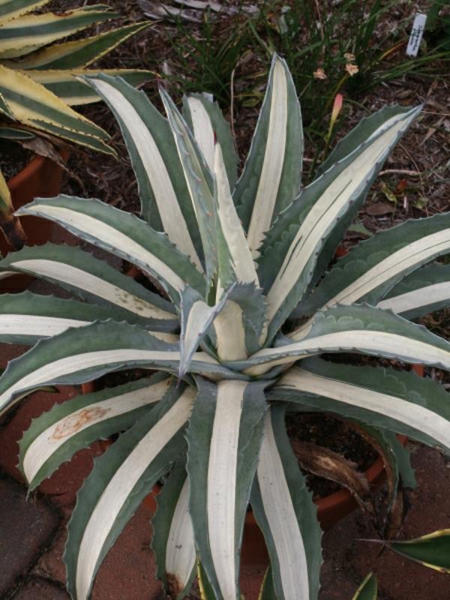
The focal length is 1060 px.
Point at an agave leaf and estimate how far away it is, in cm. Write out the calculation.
Position in the image: (319, 221)
Opposite edges: (269, 338), (413, 109)
Apparent size = sqrt((413 - 269)**2 + (338 - 109)**2) = 271 px
Physical size ~ 25.9 cm
Distance from the camera = focal length * physical size / apparent size = 1060 * 25.9 / 271 = 101.3 cm
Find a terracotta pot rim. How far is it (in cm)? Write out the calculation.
Position in the image: (322, 500)
Opposite edges: (83, 392), (373, 484)
Apparent size = sqrt((373 - 83)**2 + (484 - 392)**2) = 304 px
Physical size ~ 32.7 cm
Distance from the camera = focal length * physical size / apparent size = 1060 * 32.7 / 304 = 114.0 cm
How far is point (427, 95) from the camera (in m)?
1.68
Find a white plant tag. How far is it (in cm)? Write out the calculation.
Position in the image: (416, 34)
Opposite edges: (410, 55), (421, 14)
Apparent size = sqrt((421 - 410)**2 + (55 - 14)**2) = 42 px
Physical size ~ 6.3 cm
Distance from the camera = focal length * physical size / apparent size = 1060 * 6.3 / 42 = 159.0 cm
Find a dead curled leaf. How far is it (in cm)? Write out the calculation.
Position in the image: (334, 470)
Opposite edges: (291, 439), (373, 508)
Apparent size = sqrt((373 - 291)**2 + (508 - 439)**2) = 107 px
Physical size ~ 11.2 cm
Distance from the camera = focal length * physical size / apparent size = 1060 * 11.2 / 107 = 111.0 cm
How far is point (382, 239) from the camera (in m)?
1.07
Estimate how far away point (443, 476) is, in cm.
140.9
